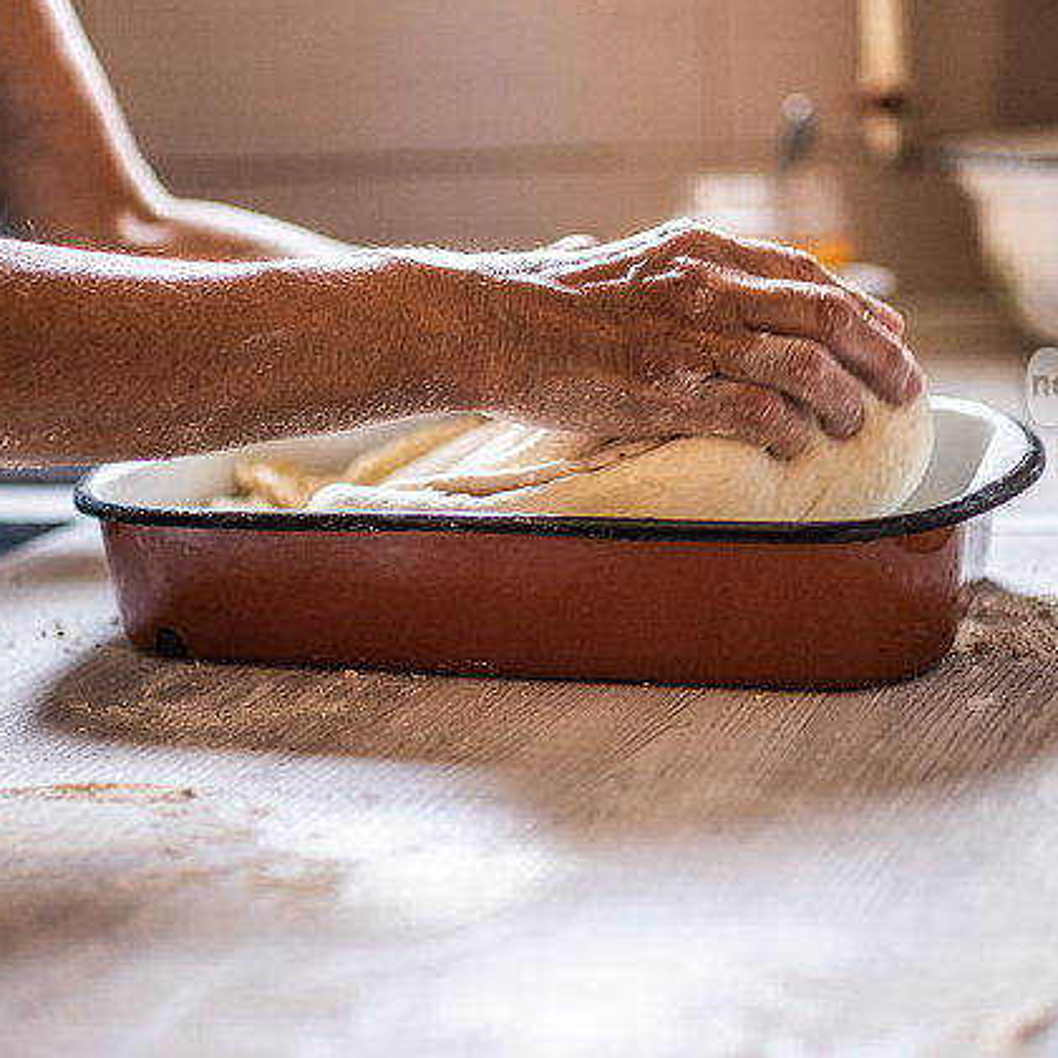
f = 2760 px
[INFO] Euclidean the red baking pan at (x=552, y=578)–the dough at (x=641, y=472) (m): 0.054
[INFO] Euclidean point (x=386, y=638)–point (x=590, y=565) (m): 0.095
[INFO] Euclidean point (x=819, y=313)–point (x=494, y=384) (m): 0.132
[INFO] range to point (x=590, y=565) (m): 1.070
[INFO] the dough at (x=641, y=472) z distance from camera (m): 1.073
